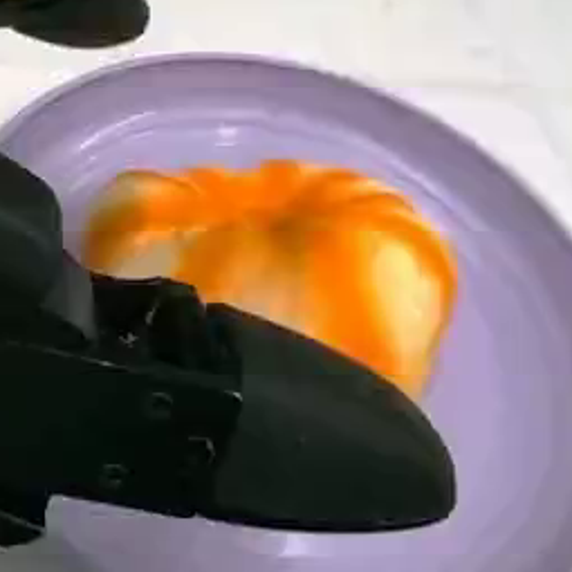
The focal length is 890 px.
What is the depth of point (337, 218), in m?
0.235
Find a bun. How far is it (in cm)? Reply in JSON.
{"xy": [283, 261], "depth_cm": 22.5}
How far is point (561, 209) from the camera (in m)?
0.339
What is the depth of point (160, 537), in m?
0.209
